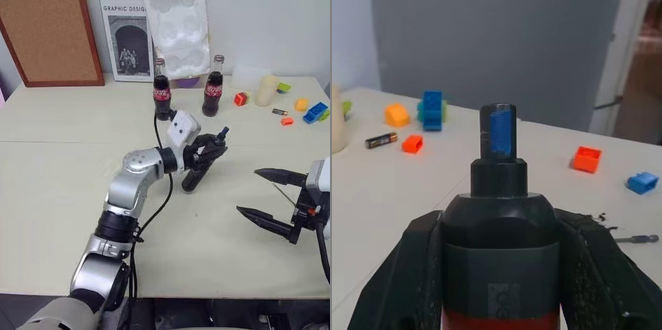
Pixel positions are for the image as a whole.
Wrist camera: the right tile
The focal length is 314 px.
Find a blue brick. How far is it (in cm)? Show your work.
Position in the image: (642, 181)
Edges: (630, 176), (654, 188)
Span in the image = sqrt((654 - 630)^2 + (188 - 176)^2) = 27 px
True span: about 3.4 cm
Depth = focal length * true span / span in the image = 314 * 3.4 / 27 = 39.5 cm
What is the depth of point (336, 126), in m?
0.443
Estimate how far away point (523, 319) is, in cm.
8.1
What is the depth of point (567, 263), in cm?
8.1
